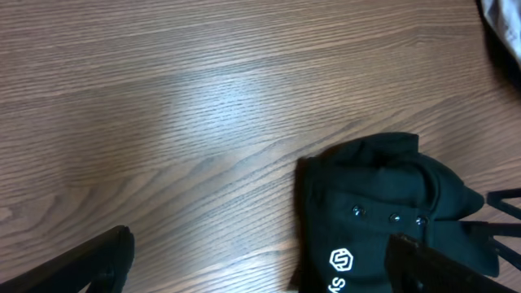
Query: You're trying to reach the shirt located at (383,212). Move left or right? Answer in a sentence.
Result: Measured against the claw, the shirt located at (383,212) lies right.
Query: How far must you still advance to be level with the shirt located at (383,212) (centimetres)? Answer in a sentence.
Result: In the gripper's forward direction, the gap from the tips to the shirt located at (383,212) measures 12.8 centimetres.
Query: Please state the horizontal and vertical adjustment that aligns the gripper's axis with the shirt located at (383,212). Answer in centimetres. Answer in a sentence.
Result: Aligning the claw with the shirt located at (383,212) in the gripper frame takes 11.7 centimetres right and 9.5 centimetres down.
